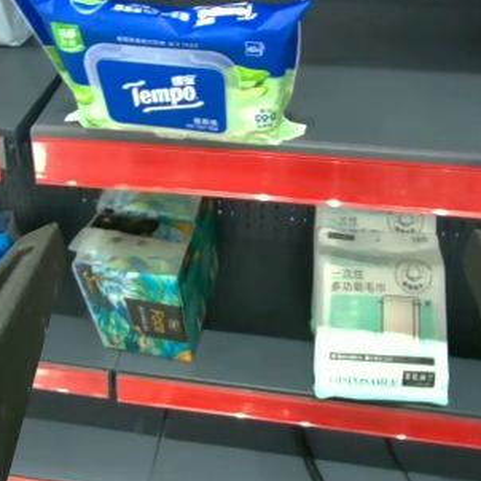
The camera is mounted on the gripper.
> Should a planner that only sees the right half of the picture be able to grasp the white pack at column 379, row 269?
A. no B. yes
B. yes
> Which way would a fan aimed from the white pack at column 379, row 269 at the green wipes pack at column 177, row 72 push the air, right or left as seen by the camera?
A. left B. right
A. left
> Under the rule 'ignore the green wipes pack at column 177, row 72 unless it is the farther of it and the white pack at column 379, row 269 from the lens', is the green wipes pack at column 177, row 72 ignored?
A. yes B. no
A. yes
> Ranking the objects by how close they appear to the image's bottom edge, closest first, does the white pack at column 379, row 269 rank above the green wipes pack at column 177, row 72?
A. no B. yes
B. yes
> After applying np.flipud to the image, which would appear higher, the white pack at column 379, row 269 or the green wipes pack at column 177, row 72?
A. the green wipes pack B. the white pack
B. the white pack
